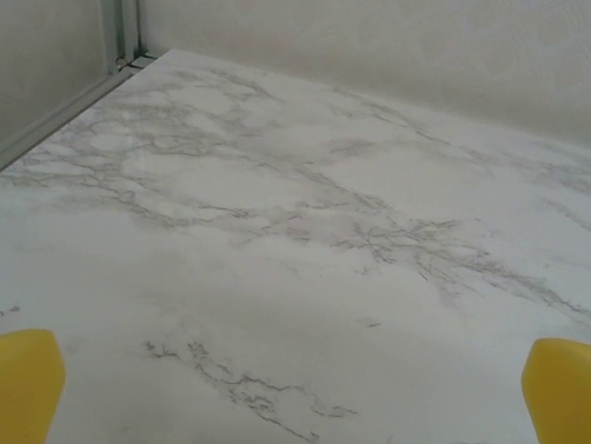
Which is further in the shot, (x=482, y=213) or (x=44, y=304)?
(x=482, y=213)

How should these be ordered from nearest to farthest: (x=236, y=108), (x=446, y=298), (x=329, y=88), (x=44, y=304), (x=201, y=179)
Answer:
(x=44, y=304)
(x=446, y=298)
(x=201, y=179)
(x=236, y=108)
(x=329, y=88)

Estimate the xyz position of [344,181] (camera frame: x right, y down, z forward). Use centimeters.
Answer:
(3.5, -2.9, 33.2)

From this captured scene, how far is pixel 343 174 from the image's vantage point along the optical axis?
1.114ft

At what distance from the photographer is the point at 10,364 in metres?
0.08

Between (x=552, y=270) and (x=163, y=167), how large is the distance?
0.862 ft

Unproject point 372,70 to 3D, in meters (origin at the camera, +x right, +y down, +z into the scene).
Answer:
(0.078, -0.155, 0.467)

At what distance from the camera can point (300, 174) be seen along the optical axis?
0.33m

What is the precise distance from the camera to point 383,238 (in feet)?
0.95

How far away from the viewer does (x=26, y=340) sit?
3.32 inches

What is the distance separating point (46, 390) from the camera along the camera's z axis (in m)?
0.09

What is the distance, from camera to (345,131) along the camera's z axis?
1.276ft

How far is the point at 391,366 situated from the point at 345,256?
7.4 cm

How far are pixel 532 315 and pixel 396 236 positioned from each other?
8.9cm

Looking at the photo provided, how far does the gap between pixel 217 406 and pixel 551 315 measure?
19.2 cm

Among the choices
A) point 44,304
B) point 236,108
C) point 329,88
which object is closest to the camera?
point 44,304

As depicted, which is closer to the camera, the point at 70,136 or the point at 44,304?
the point at 44,304

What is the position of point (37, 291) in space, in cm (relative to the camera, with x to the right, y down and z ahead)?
(-12.6, 3.4, 22.2)

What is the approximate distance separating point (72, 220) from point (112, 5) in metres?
0.30

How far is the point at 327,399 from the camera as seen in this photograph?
8.00 inches

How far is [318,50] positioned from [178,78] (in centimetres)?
14.7

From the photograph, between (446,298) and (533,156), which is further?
(533,156)

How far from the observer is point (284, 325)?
229 millimetres
